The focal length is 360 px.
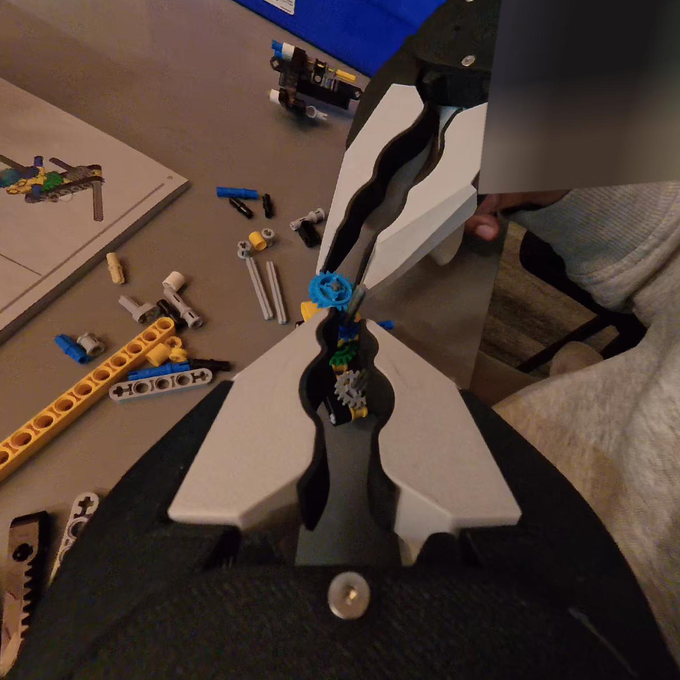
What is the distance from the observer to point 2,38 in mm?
239

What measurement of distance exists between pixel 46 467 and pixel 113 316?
67 millimetres

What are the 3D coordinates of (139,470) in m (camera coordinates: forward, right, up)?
(0.073, -0.040, -0.027)

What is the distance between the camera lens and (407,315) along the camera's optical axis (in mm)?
217

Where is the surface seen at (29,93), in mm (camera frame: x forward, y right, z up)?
(219, -177, 140)

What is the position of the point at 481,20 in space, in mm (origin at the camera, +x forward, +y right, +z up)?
(165, 65, 145)

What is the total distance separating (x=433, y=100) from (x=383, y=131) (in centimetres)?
3.4

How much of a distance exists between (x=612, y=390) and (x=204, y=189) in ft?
0.826

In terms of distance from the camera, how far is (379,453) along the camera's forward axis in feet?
0.246

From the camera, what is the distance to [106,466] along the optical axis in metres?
0.140

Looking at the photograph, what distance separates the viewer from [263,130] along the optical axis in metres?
0.265

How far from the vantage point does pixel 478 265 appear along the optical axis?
259 millimetres

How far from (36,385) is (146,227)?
0.095 m

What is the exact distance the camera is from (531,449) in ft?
0.245

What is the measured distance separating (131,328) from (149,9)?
293 millimetres

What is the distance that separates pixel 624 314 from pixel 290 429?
0.328 m

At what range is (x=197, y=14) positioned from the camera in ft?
1.039

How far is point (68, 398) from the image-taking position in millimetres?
142

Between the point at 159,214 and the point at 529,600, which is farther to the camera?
the point at 159,214
